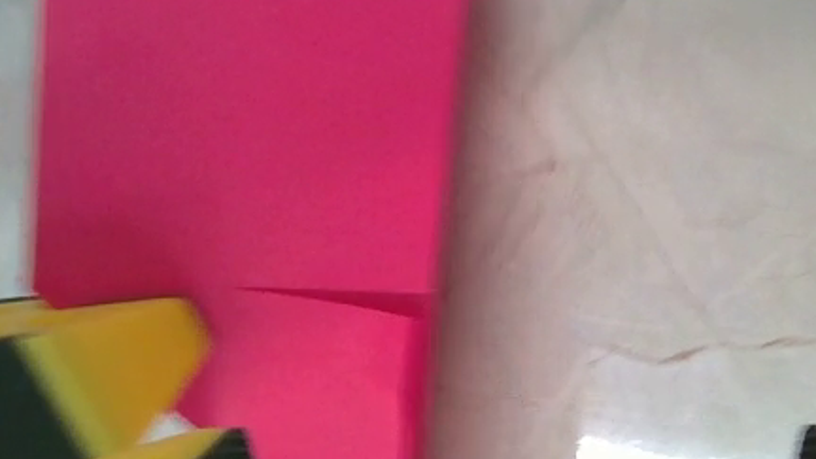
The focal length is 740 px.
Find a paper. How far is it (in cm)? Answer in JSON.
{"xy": [254, 40], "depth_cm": 17.7}
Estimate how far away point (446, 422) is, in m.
0.21
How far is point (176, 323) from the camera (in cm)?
17.0
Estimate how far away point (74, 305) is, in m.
0.18
